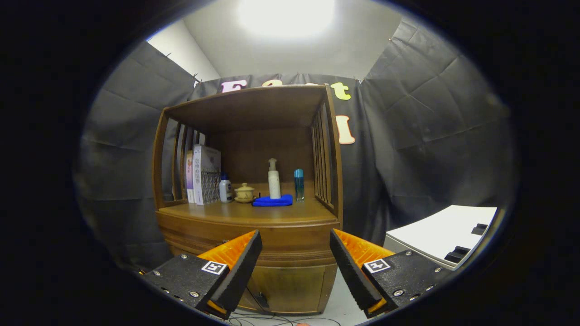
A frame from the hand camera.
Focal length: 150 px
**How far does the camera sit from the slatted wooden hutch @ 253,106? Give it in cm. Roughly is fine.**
The camera is 44 centimetres from the slatted wooden hutch @ 253,106.

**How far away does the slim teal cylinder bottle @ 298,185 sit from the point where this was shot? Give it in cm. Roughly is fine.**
Roughly 59 centimetres.

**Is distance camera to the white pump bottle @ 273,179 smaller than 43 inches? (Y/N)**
Y

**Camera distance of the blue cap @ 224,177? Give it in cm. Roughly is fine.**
Depth: 56 centimetres.

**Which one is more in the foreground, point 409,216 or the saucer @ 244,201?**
The saucer @ 244,201 is the nearer one.

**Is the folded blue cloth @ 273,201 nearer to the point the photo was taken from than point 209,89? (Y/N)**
Y

